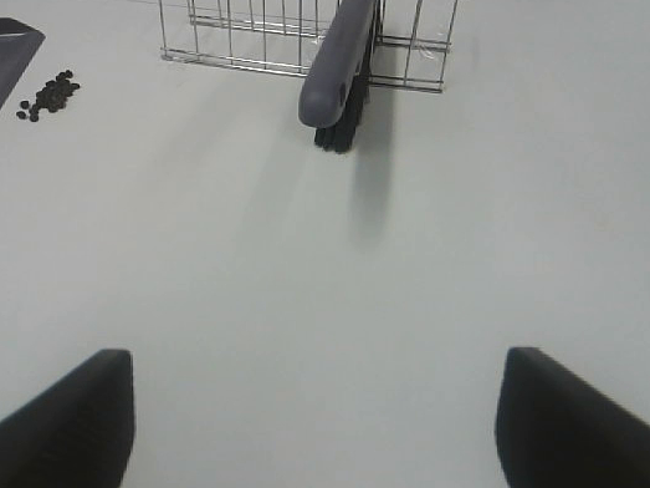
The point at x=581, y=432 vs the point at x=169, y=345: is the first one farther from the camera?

no

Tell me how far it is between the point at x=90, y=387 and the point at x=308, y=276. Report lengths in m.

0.365 m

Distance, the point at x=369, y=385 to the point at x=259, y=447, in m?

0.080 m

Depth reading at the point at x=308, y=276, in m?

0.462 m

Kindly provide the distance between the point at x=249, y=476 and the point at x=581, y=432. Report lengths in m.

0.307 m

